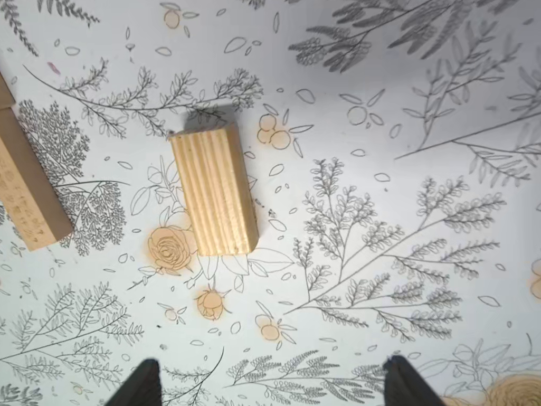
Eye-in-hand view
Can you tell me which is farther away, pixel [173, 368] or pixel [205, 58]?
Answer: Pixel [173, 368]
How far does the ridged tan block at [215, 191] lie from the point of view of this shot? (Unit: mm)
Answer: Roughly 176mm
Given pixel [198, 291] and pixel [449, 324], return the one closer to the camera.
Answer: Pixel [449, 324]
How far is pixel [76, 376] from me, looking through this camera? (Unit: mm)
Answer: Roughly 272mm
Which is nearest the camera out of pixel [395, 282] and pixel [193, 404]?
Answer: Pixel [395, 282]
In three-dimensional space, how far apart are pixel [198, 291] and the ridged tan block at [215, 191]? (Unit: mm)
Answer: Roughly 68mm
